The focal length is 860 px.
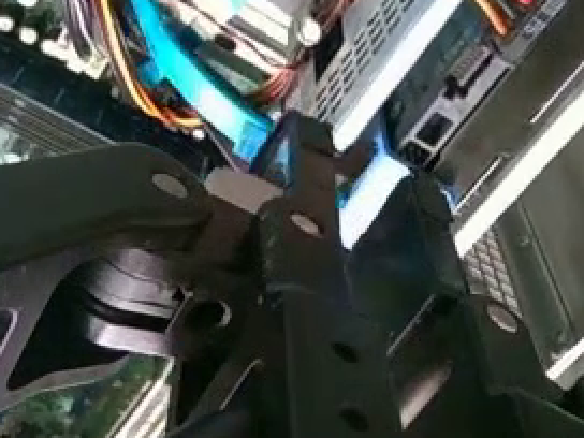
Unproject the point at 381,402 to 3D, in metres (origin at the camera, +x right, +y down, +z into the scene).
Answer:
(0.009, 0.018, 0.085)

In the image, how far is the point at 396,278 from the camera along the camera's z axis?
0.137 meters

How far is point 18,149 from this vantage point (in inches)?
13.92

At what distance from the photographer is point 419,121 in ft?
0.639

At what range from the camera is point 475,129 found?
0.197 meters

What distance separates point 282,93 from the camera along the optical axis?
278 millimetres

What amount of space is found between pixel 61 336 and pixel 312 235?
36 millimetres

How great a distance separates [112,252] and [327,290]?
0.087 ft

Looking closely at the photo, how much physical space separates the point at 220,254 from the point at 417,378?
1.36 inches

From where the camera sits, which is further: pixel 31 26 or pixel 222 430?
pixel 31 26

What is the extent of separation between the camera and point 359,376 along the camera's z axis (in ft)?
0.286

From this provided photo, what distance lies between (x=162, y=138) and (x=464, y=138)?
0.529 ft

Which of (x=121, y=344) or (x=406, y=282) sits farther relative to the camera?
(x=406, y=282)

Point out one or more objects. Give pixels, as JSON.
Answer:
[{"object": "blue data cable", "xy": [155, 20]}]

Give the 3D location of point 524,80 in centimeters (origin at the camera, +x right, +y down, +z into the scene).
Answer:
(5.2, -3.1, 19.0)

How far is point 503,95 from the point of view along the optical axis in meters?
0.192

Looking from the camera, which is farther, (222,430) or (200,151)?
(200,151)

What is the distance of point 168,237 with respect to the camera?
0.105 m
